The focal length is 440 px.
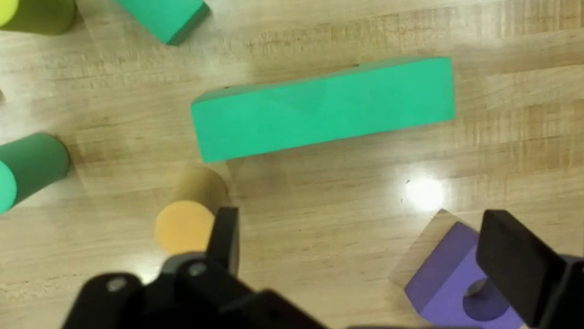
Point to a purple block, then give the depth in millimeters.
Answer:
[448,294], 330 millimeters

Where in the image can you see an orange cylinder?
(184, 224)

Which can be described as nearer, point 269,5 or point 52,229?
point 269,5

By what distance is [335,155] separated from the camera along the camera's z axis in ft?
1.112

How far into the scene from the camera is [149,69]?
31.7 centimetres

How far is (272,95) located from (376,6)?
0.122 m

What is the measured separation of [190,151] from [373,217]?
152mm

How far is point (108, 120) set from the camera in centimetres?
32.3

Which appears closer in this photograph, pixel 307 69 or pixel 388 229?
pixel 307 69

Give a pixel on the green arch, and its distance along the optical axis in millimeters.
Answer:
(322, 108), 255 millimeters

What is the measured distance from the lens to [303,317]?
0.088m

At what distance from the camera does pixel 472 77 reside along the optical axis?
0.335m

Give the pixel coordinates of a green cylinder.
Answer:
[9,175]

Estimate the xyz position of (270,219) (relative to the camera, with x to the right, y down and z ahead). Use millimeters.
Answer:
(-17, 44, 347)

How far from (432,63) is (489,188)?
149 mm

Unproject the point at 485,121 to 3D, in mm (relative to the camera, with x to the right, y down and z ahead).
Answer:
(148, -33, 342)

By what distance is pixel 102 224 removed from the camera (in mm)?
341

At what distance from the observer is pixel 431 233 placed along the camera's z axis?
0.359 m

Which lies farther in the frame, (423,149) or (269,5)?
(423,149)

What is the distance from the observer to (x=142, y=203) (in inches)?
13.34

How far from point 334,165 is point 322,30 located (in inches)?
3.93
